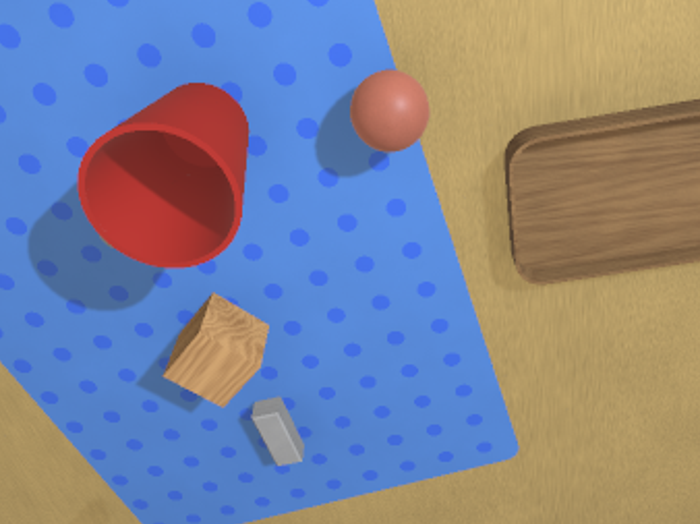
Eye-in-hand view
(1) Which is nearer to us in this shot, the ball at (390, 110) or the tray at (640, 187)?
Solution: the ball
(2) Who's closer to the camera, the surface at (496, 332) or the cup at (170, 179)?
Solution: the cup at (170, 179)
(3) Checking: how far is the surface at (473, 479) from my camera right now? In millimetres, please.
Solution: 511 mm
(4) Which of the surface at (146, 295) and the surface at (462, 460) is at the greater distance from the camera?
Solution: the surface at (462, 460)
